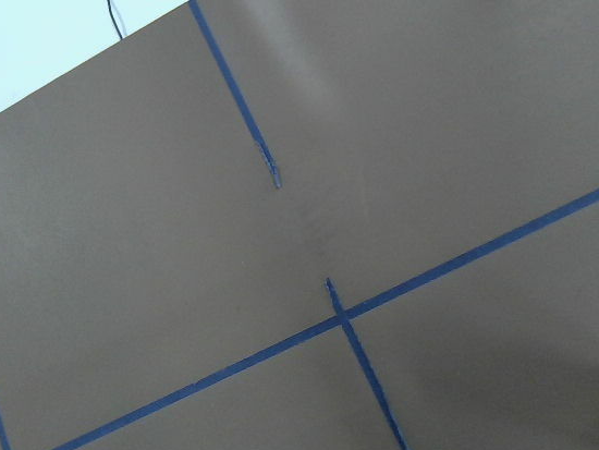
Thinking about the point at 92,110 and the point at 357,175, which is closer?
the point at 357,175

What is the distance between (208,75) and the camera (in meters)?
0.57

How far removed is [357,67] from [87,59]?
330 mm

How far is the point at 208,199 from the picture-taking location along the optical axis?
551 millimetres

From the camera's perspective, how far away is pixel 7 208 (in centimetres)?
61.5

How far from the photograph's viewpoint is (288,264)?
518 millimetres

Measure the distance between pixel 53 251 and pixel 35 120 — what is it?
0.17 m

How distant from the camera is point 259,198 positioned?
0.54 metres

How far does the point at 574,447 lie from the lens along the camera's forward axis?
1.411 feet

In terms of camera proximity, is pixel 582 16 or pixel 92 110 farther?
pixel 92 110

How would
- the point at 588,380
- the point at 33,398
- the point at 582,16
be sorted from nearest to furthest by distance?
the point at 588,380, the point at 582,16, the point at 33,398

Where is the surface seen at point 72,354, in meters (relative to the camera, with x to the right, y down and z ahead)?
(-0.249, 0.143, 0.562)

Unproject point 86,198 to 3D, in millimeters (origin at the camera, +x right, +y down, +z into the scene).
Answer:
(-244, -30, 589)

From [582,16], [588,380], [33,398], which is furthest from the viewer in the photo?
[33,398]

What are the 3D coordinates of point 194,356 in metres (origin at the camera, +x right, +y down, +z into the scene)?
(-0.108, 0.136, 0.527)

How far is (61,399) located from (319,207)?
35.1 cm

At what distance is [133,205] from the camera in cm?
57.2

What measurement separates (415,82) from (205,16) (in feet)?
0.83

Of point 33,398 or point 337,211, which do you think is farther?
point 33,398

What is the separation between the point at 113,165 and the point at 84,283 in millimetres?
138

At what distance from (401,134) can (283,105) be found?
5.06 inches

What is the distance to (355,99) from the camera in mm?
528

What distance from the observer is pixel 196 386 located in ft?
1.71
